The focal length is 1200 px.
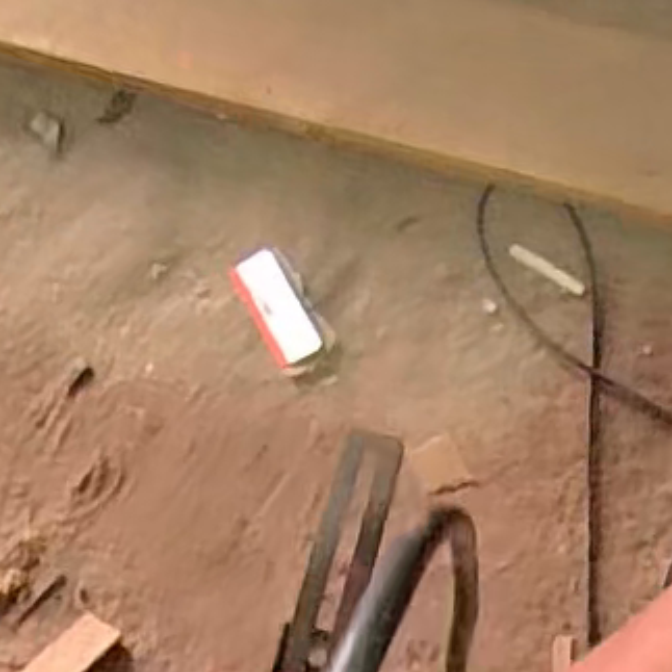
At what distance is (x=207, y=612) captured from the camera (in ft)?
4.414

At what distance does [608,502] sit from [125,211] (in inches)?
27.40

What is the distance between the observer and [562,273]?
1469 mm

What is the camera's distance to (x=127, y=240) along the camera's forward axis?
152.9 centimetres

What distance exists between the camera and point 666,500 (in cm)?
136.5

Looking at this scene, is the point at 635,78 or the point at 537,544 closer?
the point at 537,544

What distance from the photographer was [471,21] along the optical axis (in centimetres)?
154.3

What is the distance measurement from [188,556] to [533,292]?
1.694 ft

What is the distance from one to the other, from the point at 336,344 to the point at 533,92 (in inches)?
17.03

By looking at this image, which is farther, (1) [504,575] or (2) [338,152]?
(2) [338,152]

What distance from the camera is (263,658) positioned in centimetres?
131.7

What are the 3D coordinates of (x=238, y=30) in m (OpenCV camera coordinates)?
(-0.132, -0.418, 1.653)

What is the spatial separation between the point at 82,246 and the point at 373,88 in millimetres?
444

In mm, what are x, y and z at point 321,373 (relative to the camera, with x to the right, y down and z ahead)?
(-16, 45, 1457)

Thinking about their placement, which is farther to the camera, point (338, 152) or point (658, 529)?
point (338, 152)

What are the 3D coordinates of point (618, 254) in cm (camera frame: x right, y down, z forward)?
(35.4, -10.2, 147.6)

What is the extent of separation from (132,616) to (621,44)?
90.7cm

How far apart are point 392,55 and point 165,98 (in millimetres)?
304

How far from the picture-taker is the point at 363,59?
63.74 inches

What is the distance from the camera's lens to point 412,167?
151.9 centimetres

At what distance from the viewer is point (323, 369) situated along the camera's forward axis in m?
1.460
